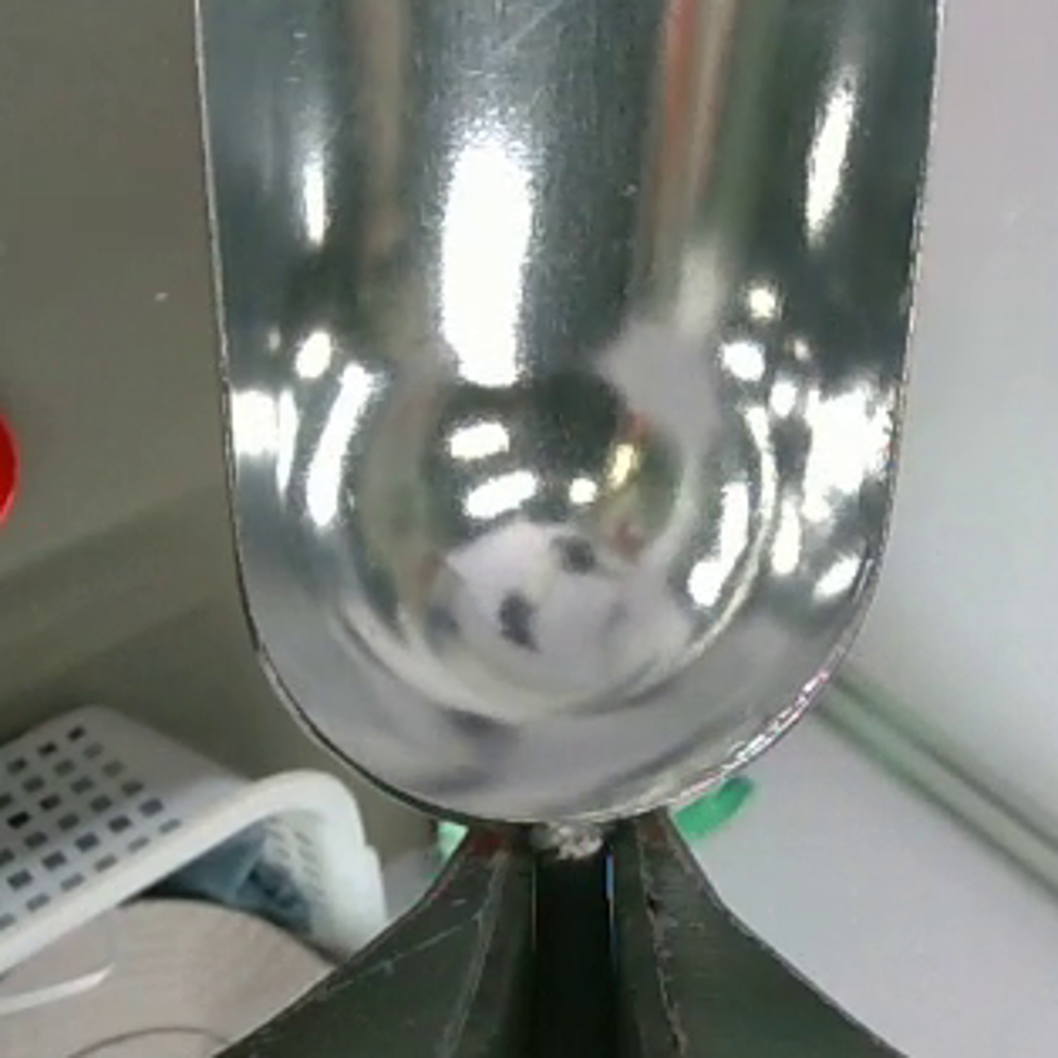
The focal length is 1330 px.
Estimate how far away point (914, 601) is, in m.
0.763
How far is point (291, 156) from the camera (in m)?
0.107
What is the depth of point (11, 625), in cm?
42.0
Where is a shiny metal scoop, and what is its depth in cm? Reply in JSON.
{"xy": [564, 92], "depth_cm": 11.1}
